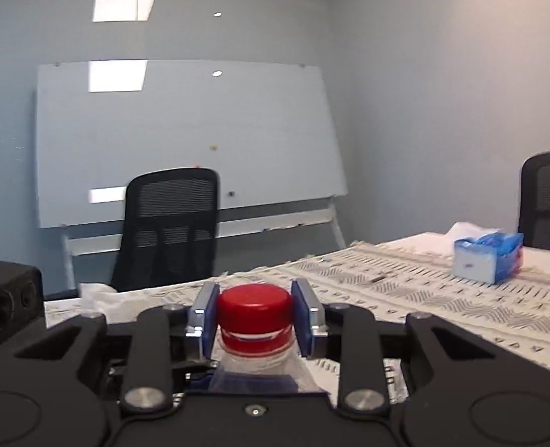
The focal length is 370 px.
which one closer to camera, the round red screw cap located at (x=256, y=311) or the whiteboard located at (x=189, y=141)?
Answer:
The round red screw cap.
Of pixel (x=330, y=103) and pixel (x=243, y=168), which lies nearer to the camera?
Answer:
Pixel (x=243, y=168).
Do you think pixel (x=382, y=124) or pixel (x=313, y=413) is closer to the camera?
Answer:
Pixel (x=313, y=413).
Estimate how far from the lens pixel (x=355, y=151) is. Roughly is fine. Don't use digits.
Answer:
Two hundred forty-two centimetres.
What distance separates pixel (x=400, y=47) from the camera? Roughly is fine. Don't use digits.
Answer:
One hundred ninety-five centimetres.
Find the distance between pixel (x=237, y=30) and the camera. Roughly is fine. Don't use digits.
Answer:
Two hundred fifteen centimetres.
